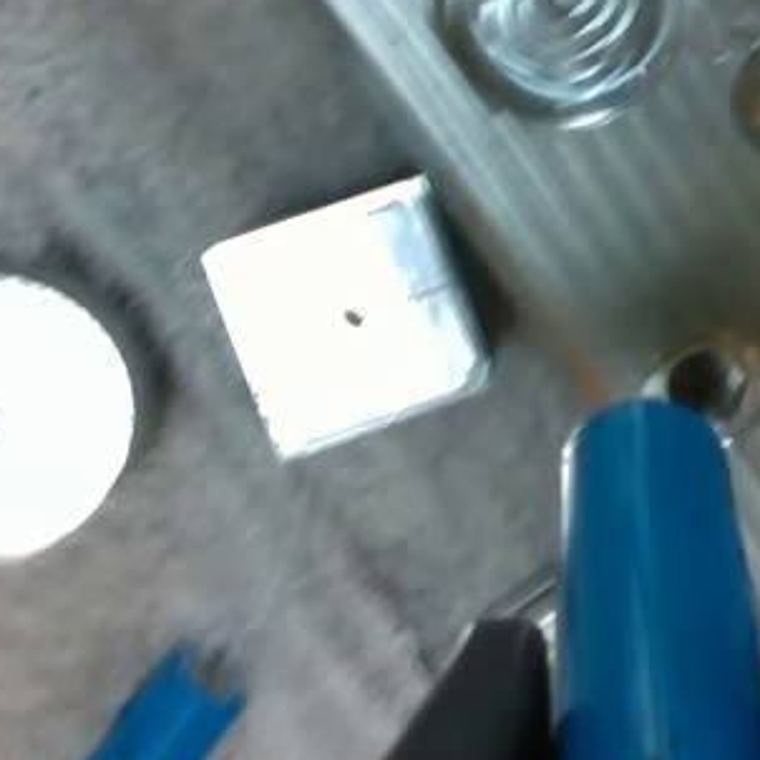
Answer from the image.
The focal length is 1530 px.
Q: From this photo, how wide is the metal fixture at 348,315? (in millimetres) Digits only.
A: 41
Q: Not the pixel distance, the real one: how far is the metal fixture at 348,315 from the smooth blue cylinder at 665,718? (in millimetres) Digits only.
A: 176
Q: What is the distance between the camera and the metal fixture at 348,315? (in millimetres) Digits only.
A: 269
